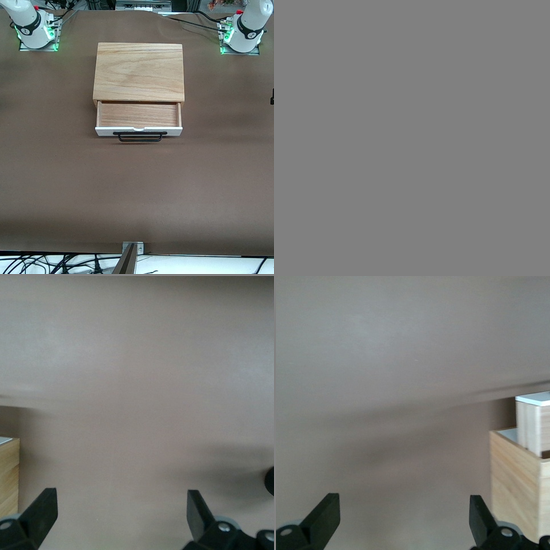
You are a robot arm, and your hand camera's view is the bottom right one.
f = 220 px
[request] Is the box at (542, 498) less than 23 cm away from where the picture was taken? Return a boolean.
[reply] false
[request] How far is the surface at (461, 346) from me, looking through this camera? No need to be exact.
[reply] approx. 52 cm
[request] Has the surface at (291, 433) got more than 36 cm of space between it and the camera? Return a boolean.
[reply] true
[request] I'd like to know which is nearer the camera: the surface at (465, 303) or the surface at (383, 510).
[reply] the surface at (465, 303)
